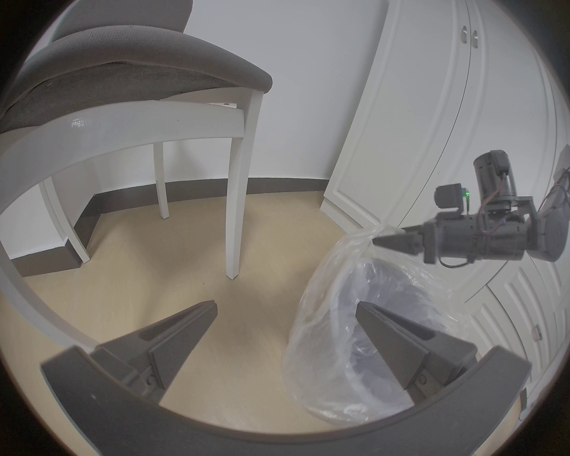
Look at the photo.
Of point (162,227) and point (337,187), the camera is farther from point (337,187).
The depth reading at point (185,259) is 40 cm.
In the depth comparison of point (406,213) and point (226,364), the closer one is point (226,364).
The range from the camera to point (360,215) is 64 cm.
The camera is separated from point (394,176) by 49 cm.
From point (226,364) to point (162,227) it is 48 cm.
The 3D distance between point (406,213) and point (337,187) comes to 34 cm.
